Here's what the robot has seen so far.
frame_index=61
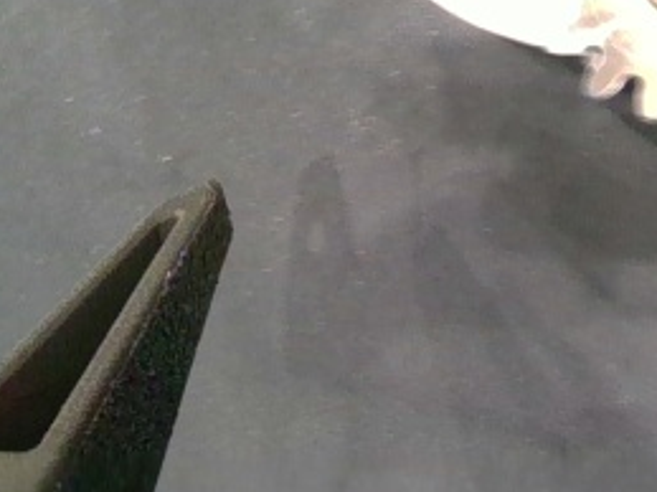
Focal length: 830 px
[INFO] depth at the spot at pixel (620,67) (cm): 13.4
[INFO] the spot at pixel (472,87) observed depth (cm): 17.4
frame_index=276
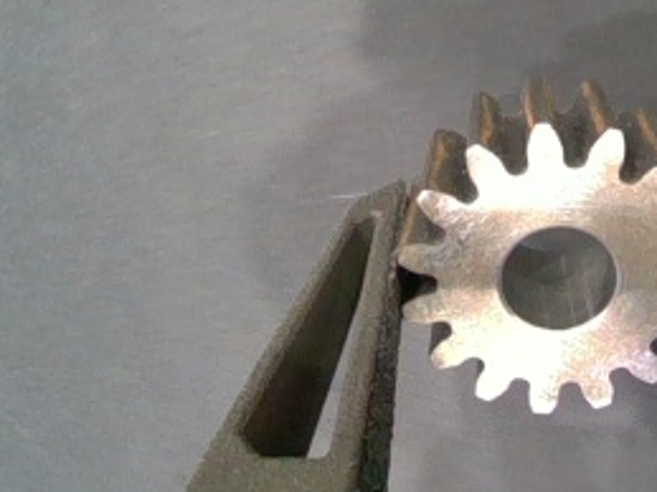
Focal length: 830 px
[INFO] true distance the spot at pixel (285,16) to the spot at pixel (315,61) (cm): 1.0
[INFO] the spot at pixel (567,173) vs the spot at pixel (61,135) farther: spot at pixel (61,135)
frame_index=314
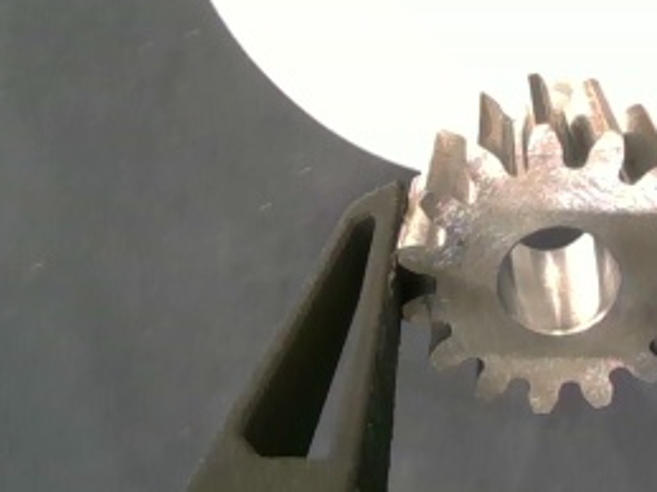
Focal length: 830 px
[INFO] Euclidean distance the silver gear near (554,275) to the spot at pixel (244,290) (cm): 9.5
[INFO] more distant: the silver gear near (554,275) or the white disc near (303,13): white disc
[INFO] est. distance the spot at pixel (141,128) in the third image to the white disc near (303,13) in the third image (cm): 4.5
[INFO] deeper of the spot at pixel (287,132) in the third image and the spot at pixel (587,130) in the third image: spot at pixel (287,132) in the third image
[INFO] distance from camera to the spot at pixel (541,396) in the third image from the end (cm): 18.5
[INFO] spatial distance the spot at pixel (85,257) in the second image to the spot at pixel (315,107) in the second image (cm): 5.9
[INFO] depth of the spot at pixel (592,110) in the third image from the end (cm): 16.9
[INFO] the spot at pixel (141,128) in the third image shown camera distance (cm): 18.8
